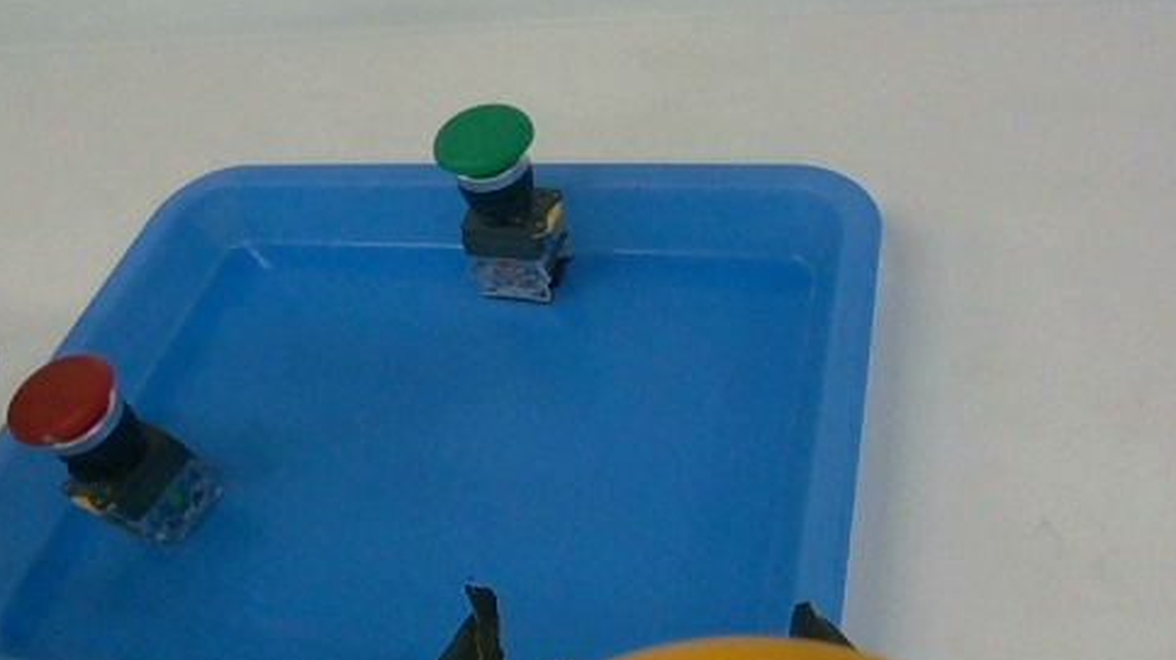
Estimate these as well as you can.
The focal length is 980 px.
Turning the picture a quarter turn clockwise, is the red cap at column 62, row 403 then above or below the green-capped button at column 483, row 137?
above
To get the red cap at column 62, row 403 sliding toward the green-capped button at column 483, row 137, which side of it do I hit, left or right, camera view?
left
